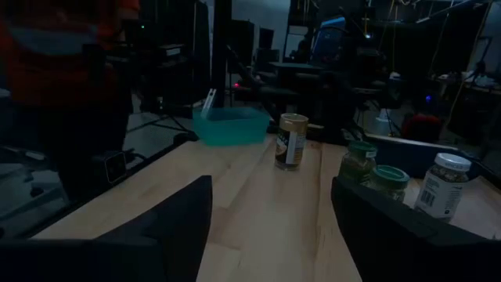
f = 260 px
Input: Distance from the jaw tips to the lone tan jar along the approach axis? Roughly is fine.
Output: 15 inches
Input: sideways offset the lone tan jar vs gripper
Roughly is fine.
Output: 3 inches to the right
